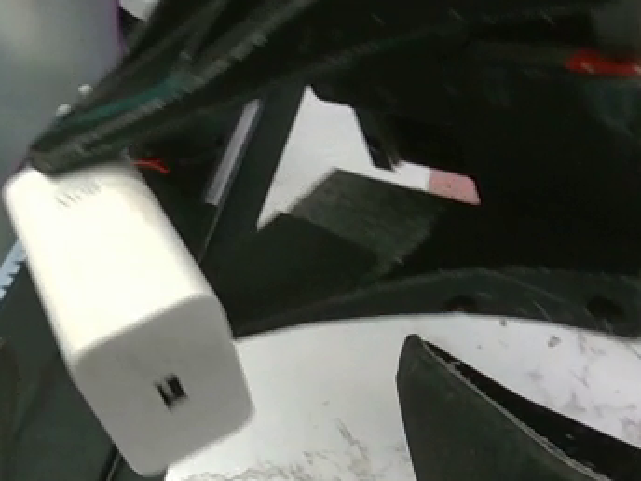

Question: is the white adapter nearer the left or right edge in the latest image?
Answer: Left

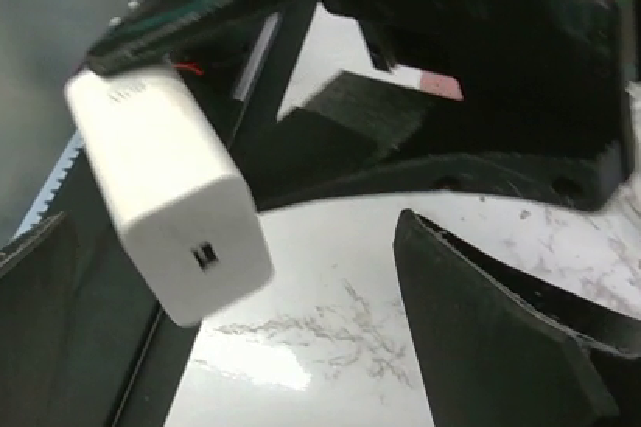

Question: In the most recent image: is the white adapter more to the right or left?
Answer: Left

